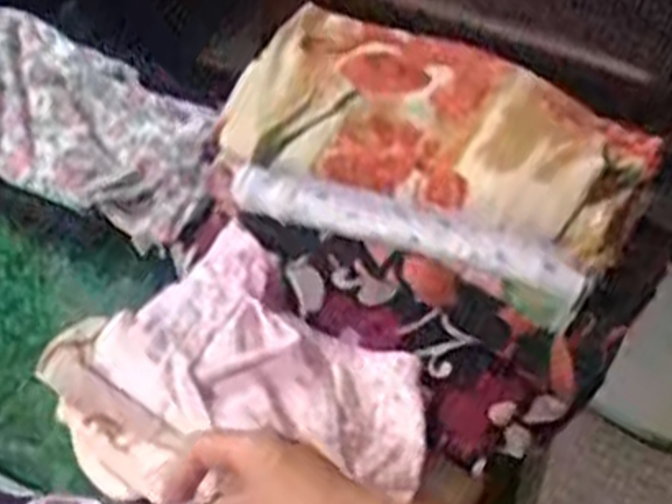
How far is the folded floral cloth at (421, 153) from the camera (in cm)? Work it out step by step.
Endpoints: (254, 57), (622, 249)
Actual size: about 26.8 cm
Apparent size = sqrt((622 - 254)^2 + (249 - 57)^2) = 415 px
Focal length: about 1100 px
Depth = focal length * actual size / apparent size = 1100 * 26.8 / 415 = 71.0 cm
